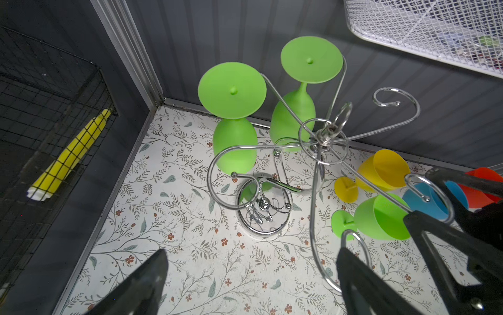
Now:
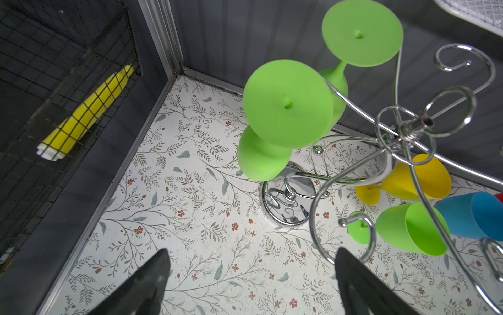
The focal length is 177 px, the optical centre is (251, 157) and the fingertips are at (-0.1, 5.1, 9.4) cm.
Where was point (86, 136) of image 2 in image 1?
[71, 175]
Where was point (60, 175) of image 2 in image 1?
[49, 212]
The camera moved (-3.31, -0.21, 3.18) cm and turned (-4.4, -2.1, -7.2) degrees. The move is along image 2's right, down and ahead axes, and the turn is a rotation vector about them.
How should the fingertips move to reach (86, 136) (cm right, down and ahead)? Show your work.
In image 1: (71, 175)
Lens distortion: small
With the camera's turn undone = (71, 175) rotated by (4.4, 2.1, 7.2) degrees = (84, 140)
Parallax in y = 140 - 136 = 4 px, too small to triangulate
Estimated depth ≈ 16.6 cm
Right of the camera = (x - centre x) * depth / focal length = (86 - 251) * 16.6 / 177 = -15.5 cm
Down from the camera = (y - centre y) * depth / focal length = (136 - 157) * 16.6 / 177 = -2.0 cm
Offset = (right, down, depth) - fingertips = (-15.5, -2.0, 16.6) - (-0.1, 5.1, 9.4) = (-15.4, -7.1, 7.2) cm
Between the fingers? no
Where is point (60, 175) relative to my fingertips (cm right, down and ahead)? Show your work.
In image 1: (49, 212)
Lens distortion: small
With the camera's turn undone = (49, 212) rotated by (4.4, 2.1, 7.2) degrees = (62, 172)
Parallax in y = 172 - 175 = -3 px, too small to triangulate
Estimated depth ≈ 15.8 cm
Right of the camera = (x - centre x) * depth / focal length = (60 - 251) * 15.8 / 177 = -17.0 cm
Down from the camera = (y - centre y) * depth / focal length = (175 - 157) * 15.8 / 177 = 1.6 cm
Offset = (right, down, depth) - fingertips = (-17.0, 1.6, 15.8) - (-0.1, 5.1, 9.4) = (-16.9, -3.5, 6.4) cm
Between the fingers? no
